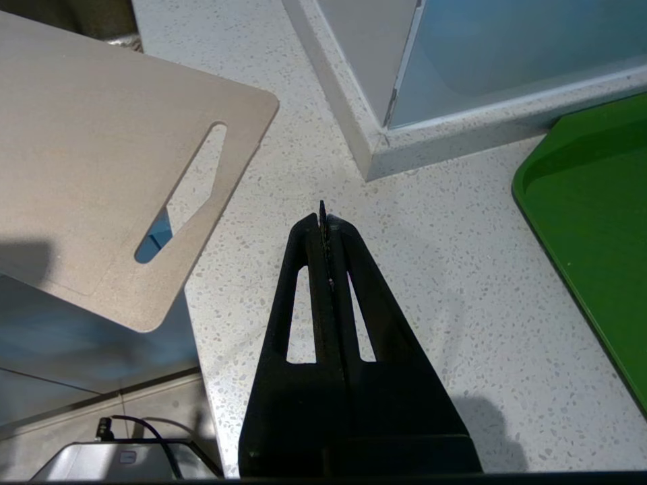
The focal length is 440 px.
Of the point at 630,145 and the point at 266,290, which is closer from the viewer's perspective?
the point at 266,290

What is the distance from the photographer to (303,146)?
1.296ft

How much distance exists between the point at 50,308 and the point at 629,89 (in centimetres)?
61.7

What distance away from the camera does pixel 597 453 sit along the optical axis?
30.6cm

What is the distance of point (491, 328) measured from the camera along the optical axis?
1.108 feet

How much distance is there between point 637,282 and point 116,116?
1.522 feet

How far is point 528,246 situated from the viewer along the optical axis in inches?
14.53

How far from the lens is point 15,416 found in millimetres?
972

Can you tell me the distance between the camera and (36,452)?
1.077 metres

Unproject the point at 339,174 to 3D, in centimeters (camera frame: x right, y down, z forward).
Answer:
(1.3, -6.0, 38.5)

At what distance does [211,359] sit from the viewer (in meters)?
0.308

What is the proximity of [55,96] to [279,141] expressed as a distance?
0.222 meters

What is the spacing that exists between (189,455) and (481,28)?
911mm

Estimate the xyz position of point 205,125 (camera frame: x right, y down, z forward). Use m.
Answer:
(-0.110, -0.109, 0.394)

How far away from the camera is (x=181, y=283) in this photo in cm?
32.7

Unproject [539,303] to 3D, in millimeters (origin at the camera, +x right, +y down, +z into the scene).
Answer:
(166, 47, 349)

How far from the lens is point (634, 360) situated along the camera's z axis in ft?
1.081

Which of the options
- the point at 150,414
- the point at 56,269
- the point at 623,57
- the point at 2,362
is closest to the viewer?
the point at 56,269

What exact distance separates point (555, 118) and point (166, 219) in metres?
0.349

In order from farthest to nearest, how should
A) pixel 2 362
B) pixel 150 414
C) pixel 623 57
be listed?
pixel 150 414
pixel 2 362
pixel 623 57

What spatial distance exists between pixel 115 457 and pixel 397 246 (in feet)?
2.612

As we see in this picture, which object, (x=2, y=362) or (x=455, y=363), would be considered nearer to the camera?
(x=455, y=363)
